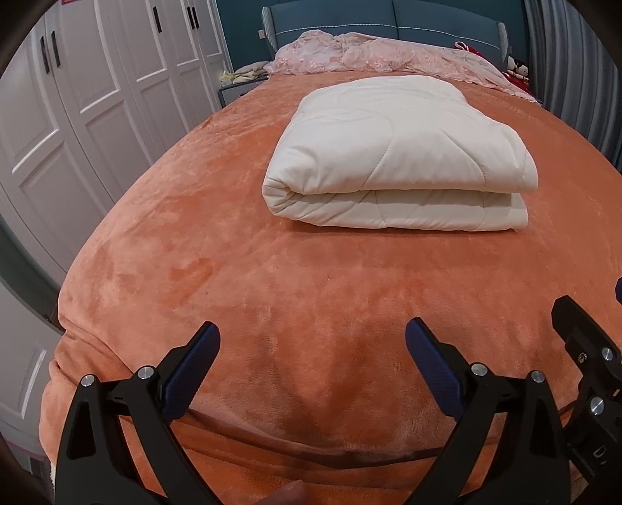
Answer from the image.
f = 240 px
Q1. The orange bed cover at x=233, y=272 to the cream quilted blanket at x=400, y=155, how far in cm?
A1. 17.0

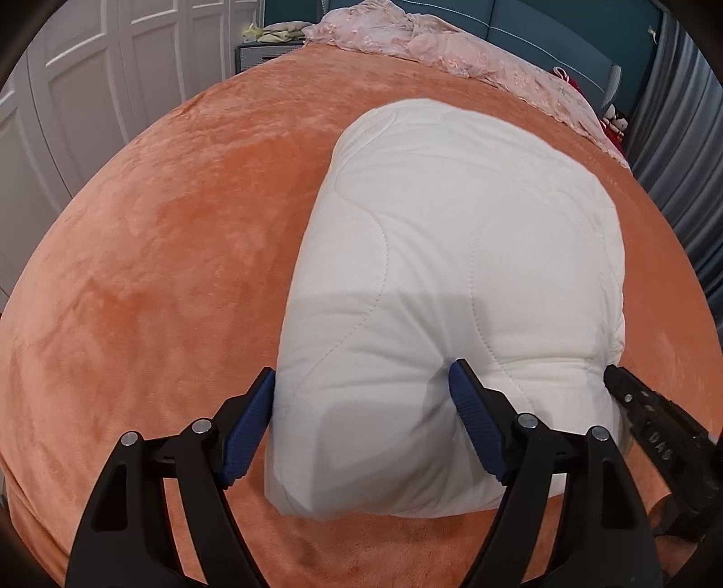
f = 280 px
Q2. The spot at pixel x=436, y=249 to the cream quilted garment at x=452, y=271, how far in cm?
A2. 1.4

